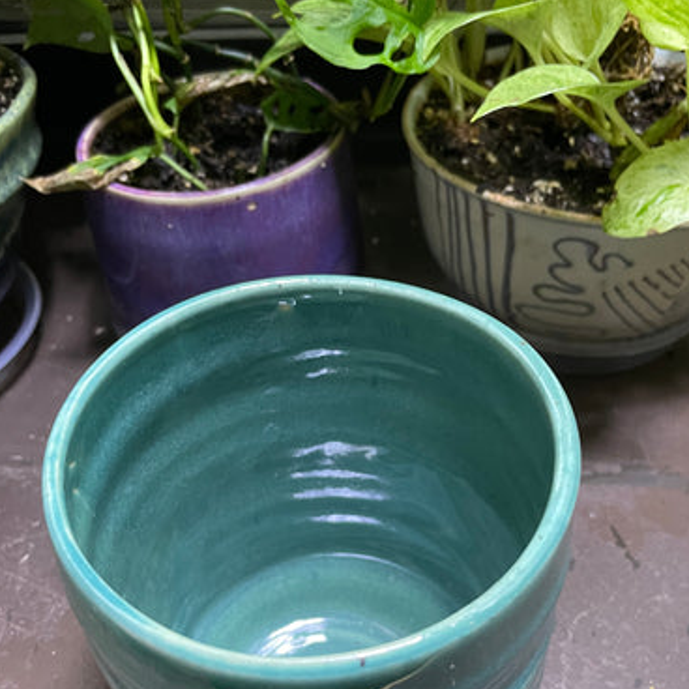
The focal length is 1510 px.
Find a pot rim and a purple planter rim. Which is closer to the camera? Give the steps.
Pot rim: pixel (354, 658), depth ~ 38.4 cm
Purple planter rim: pixel (212, 193), depth ~ 58.4 cm
Comparison: 38.4 < 58.4
Closer to the camera: pot rim
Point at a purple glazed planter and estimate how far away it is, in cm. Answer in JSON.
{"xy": [219, 229], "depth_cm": 58.8}
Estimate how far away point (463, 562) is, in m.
0.531
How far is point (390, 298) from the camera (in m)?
0.482
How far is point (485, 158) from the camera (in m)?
0.606
